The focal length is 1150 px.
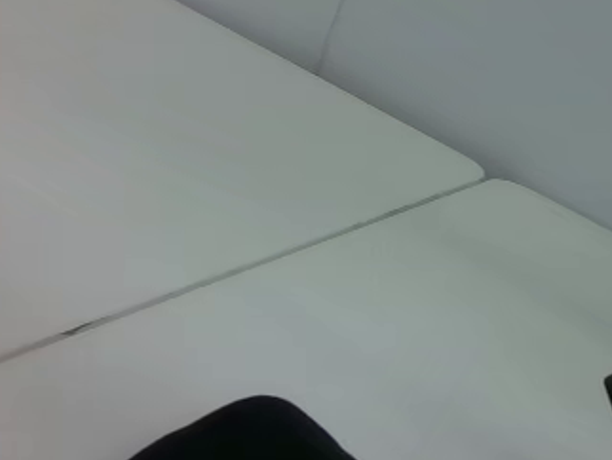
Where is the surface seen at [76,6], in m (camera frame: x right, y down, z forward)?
(-0.173, -0.170, 0.886)

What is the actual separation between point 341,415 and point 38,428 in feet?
0.44

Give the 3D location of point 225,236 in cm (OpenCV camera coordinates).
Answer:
(-4.3, 0.4, 62.4)

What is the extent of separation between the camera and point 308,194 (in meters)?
0.71

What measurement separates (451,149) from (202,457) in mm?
503

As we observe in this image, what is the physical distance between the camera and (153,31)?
0.89m

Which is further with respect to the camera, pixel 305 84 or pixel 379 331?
pixel 305 84

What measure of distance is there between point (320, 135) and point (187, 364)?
339mm

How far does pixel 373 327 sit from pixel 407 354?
0.079 feet

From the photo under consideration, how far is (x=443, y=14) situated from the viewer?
0.88 meters

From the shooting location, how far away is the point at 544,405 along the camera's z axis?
1.880 feet

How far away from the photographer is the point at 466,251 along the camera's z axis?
2.352ft

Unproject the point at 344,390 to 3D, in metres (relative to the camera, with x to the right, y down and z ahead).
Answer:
(0.018, 0.073, 0.525)

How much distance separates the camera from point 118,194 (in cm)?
62.5

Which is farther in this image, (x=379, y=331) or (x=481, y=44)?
(x=481, y=44)

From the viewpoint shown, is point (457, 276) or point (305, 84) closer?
point (457, 276)

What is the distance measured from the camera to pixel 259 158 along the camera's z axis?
2.412 ft

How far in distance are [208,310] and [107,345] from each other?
0.07m

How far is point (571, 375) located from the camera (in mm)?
613

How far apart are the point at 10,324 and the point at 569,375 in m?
0.29

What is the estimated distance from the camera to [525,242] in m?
0.76
